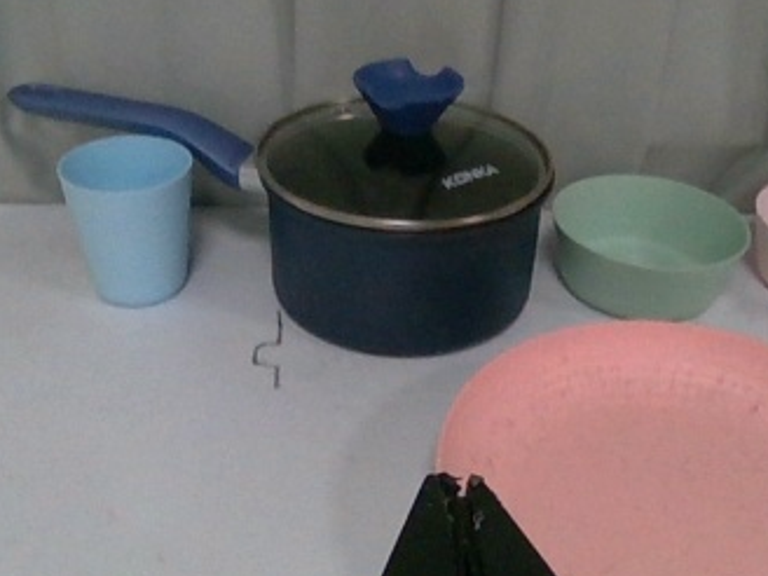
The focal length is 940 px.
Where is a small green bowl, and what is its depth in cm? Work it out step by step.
Position in the image: (649, 247)
Edge pixels: (558, 242), (745, 251)
Span in pixels = √((745 - 558)² + (251 - 242)²) = 187 px
Physical span ≈ 11.1 cm
Depth = focal length × physical span / span in pixels = 940 × 11.1 / 187 = 55.8 cm
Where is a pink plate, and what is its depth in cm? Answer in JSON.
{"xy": [759, 530], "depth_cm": 40.7}
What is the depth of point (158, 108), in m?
0.576
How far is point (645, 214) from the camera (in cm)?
62.1
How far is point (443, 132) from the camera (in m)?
0.542
